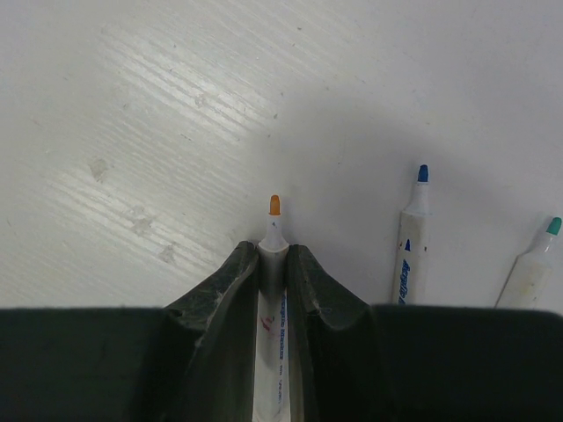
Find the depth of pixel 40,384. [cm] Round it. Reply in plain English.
The z-distance from the camera to pixel 40,384 is 3 centimeters.
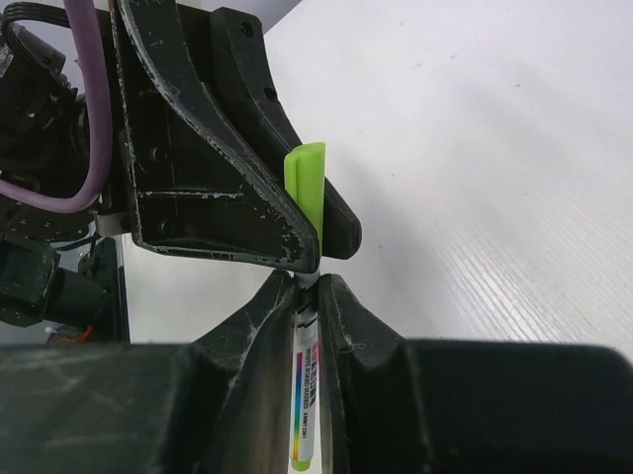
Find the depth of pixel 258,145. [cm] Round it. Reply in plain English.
The z-distance from the camera to pixel 258,145 is 15 centimeters.
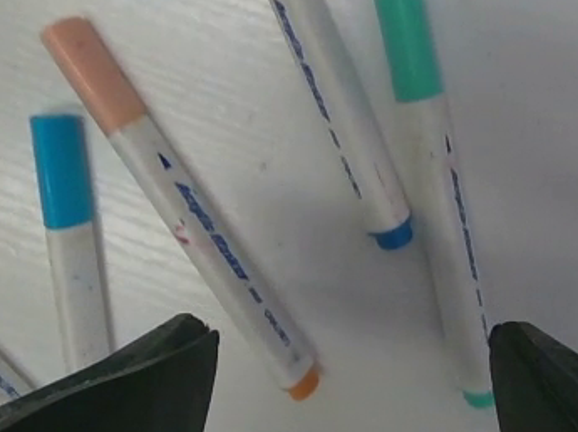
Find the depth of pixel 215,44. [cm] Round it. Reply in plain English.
The z-distance from the camera to pixel 215,44 is 18 centimeters.
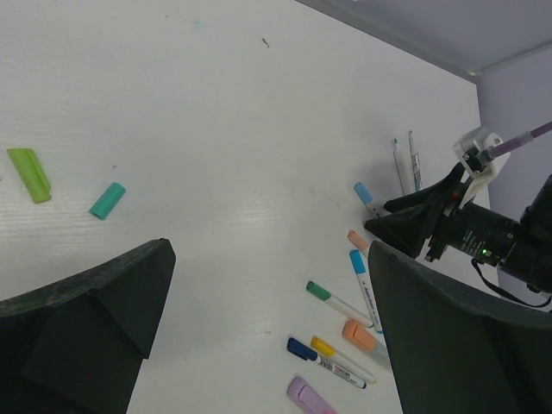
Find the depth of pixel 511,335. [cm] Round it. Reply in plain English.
The z-distance from the camera to pixel 511,335 is 6 centimeters.
